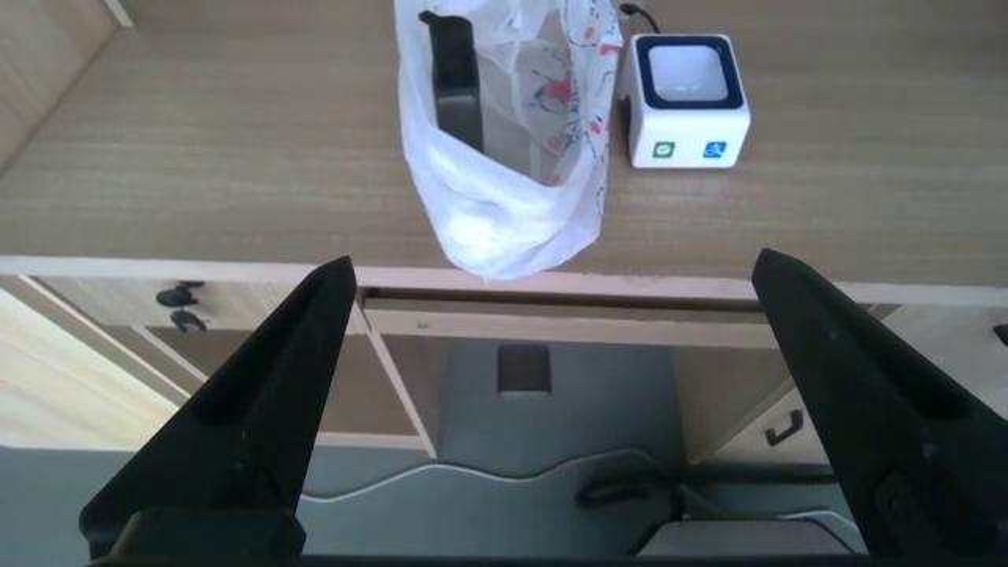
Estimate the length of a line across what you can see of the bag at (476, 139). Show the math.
Actual span ≈ 14.0 cm
Edge pixels: (403, 139), (608, 139)
Apparent span = 608 - 403 = 205 px
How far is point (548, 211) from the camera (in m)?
0.330
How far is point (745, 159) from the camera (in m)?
0.486
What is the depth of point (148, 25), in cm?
60.3
